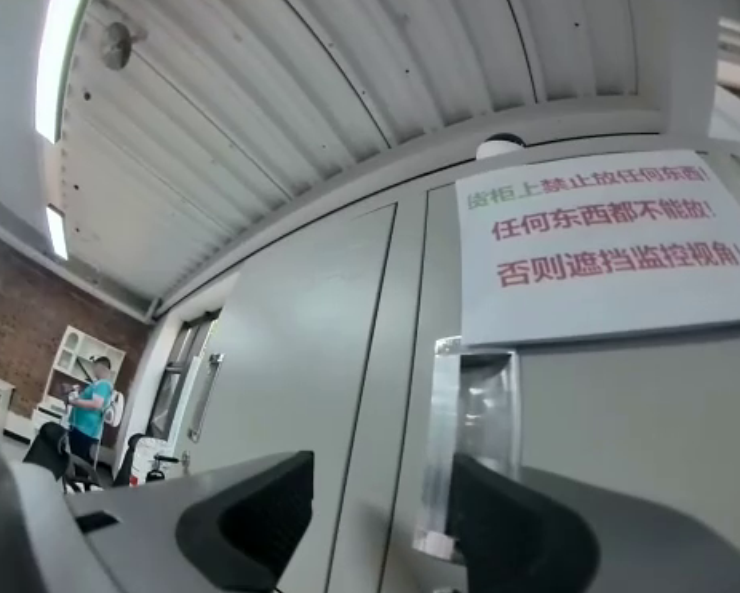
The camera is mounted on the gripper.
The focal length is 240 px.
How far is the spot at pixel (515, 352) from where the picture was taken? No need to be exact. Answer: It's roughly 101 mm from the lens.
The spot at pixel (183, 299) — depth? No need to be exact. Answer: The depth is 2676 mm.
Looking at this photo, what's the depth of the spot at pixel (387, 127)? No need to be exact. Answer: The depth is 1101 mm.
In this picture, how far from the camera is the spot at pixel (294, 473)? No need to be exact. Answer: Roughly 68 mm.
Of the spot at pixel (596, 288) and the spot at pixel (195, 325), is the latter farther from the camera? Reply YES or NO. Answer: YES
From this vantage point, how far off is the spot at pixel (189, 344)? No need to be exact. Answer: The camera is 2707 mm from the spot at pixel (189, 344).
